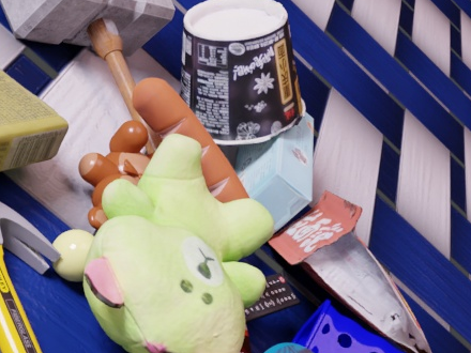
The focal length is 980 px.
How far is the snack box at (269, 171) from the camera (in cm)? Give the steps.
Opposite edges: (233, 165), (313, 123)
Real size ~ 9.6 cm
Size in the image = sqrt((313 - 233)**2 + (165 - 123)**2) = 90 px
Depth = focal length * real size / size in the image = 980 * 9.6 / 90 = 104.5 cm
